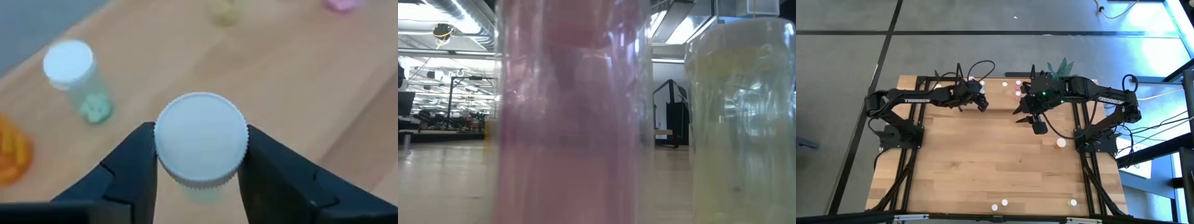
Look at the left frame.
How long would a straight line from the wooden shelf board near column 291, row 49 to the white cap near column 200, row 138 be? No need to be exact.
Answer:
176 millimeters
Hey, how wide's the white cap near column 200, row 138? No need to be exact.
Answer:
27 millimeters
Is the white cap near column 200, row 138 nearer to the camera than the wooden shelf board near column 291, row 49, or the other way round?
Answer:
the white cap
